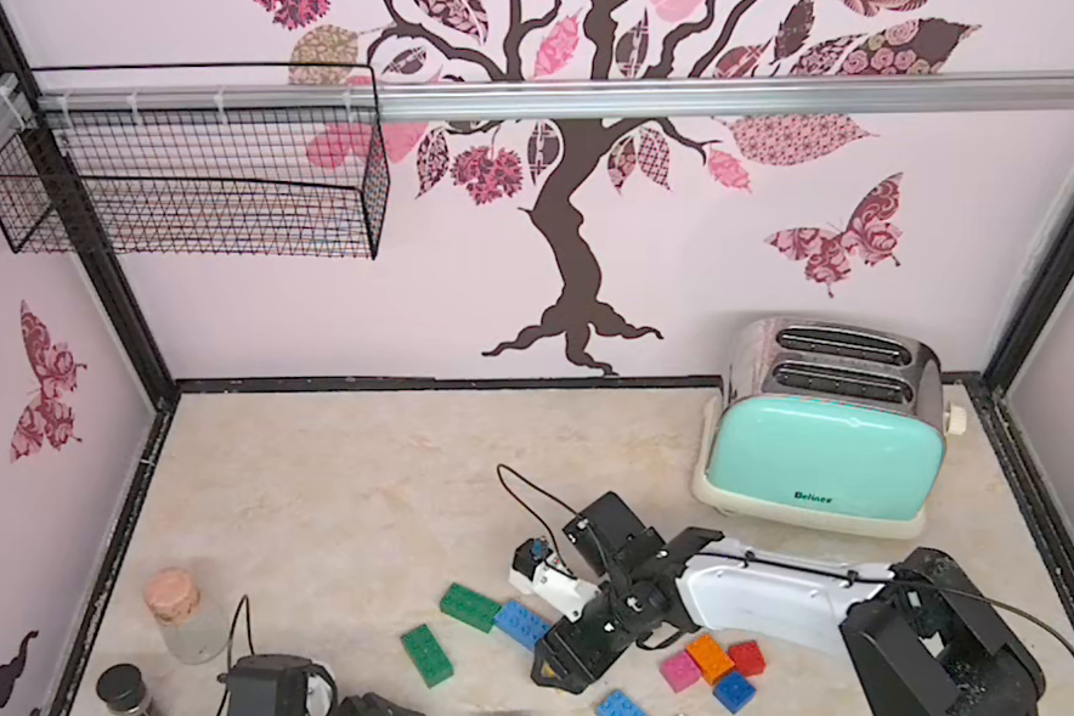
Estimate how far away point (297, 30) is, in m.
0.903
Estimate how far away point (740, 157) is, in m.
1.043
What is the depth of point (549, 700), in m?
0.932
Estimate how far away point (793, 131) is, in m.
1.012
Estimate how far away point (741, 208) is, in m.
1.084
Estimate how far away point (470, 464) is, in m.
1.146
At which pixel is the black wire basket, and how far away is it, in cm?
(287, 189), 83.2 cm
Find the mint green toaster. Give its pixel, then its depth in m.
(835, 427), 0.957 m
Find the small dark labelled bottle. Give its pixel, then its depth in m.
(122, 686), 0.838 m
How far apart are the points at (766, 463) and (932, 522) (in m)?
0.234
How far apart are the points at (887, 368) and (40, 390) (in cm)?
95.1
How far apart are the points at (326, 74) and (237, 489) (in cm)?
50.6
